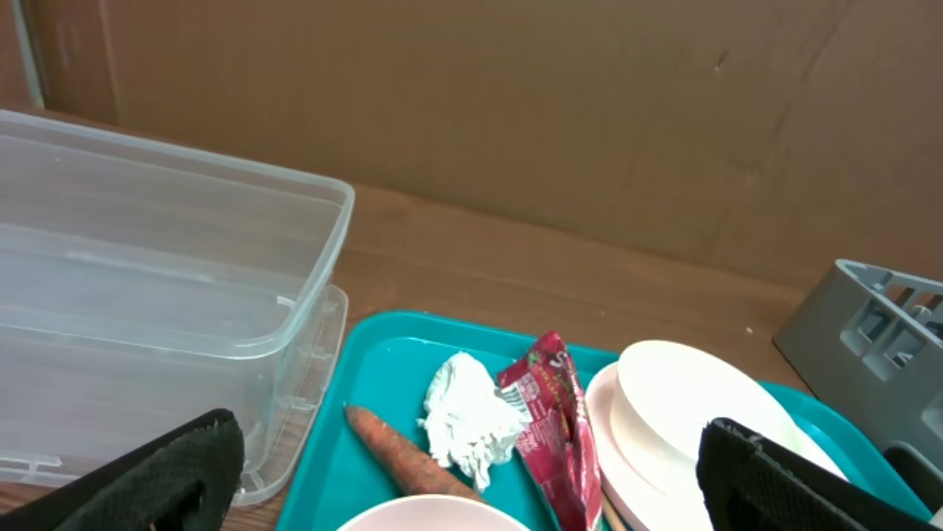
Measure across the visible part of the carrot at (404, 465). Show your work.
Real size ≈ 1.9 cm
Opposite edges: (394, 478), (417, 449)
Apparent size = √((417 - 394)² + (478 - 449)²) = 37 px
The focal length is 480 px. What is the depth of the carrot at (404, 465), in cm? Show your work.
Distance from the camera = focal length · real size / apparent size = 480 · 1.9 / 37 = 24.6 cm
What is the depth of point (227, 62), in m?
0.560
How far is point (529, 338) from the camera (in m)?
0.387
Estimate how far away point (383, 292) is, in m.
0.423
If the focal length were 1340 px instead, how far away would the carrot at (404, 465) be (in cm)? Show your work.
Distance from the camera = focal length · real size / apparent size = 1340 · 1.9 / 37 = 68.8 cm
